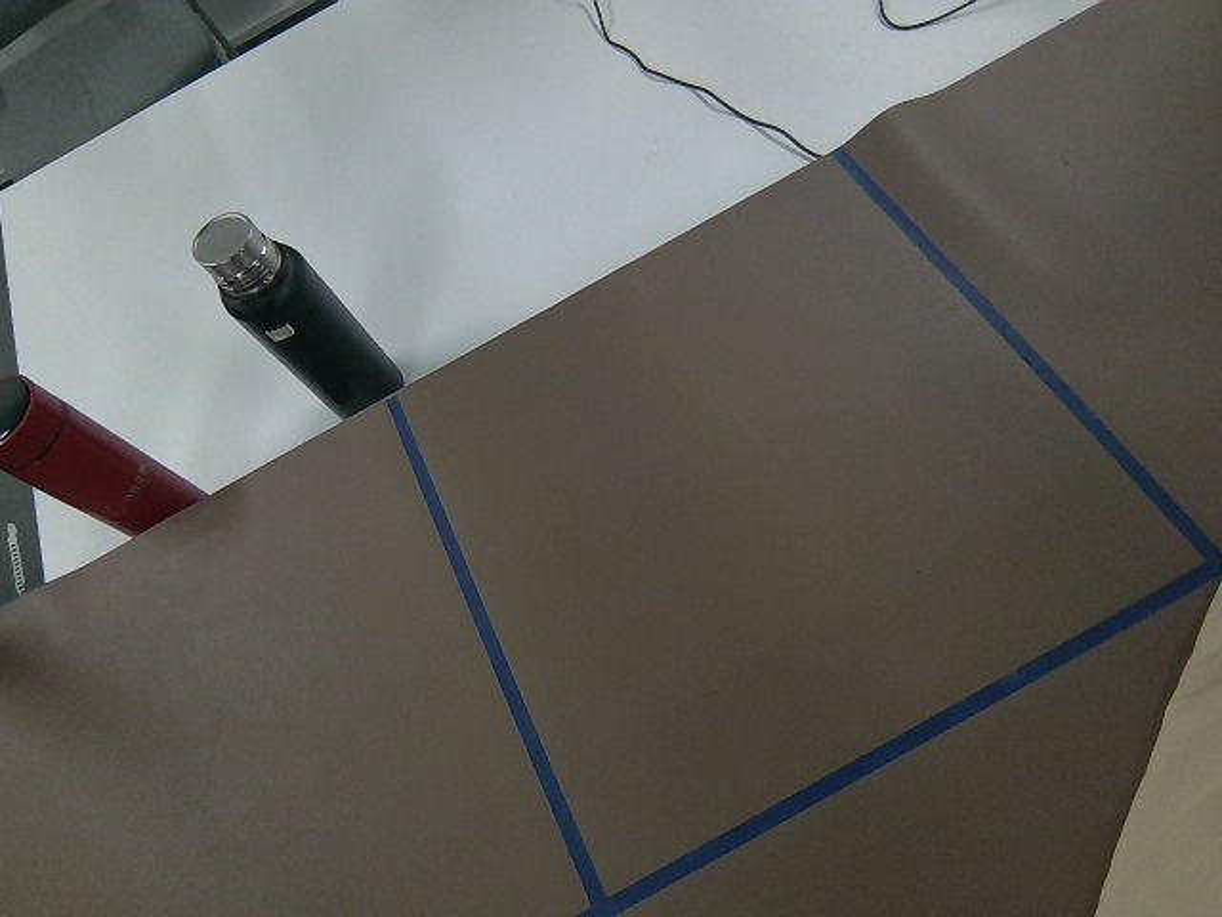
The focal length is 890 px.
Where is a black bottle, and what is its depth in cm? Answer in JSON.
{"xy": [273, 291], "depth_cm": 65.8}
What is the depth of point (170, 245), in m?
0.989
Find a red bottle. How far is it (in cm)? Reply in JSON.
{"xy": [52, 447], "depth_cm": 61.8}
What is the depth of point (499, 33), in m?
1.017
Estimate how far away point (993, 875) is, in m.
0.463
